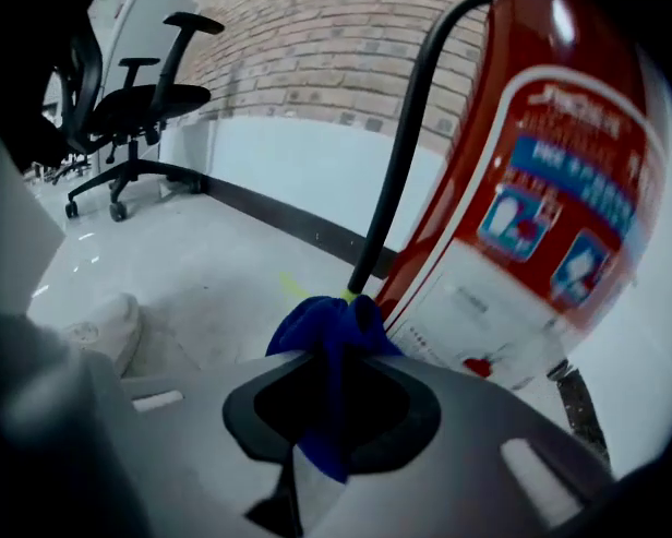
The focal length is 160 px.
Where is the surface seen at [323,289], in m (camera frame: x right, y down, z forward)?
(-0.027, 0.044, 0.348)

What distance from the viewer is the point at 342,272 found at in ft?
1.347

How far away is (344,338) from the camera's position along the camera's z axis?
0.340ft

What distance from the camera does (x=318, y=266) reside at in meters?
0.404

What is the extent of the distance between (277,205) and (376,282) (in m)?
0.362

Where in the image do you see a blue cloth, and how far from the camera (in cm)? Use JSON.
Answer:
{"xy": [327, 334], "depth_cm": 10.6}

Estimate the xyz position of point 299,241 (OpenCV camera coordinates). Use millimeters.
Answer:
(-107, -80, 471)

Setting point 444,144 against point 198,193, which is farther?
point 198,193

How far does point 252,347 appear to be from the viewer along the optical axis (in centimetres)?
20.3

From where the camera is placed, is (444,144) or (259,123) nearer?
(444,144)

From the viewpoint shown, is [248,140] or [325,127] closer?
[325,127]

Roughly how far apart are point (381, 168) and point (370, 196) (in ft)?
0.237

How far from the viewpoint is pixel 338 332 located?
0.105 meters

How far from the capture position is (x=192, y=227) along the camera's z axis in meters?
0.385

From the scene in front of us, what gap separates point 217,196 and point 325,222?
1.687 feet

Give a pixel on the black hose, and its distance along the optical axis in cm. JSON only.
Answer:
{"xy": [400, 168], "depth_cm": 9.3}

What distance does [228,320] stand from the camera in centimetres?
22.3

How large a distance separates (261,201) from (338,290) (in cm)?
38.0

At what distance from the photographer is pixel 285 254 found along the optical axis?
1.338ft
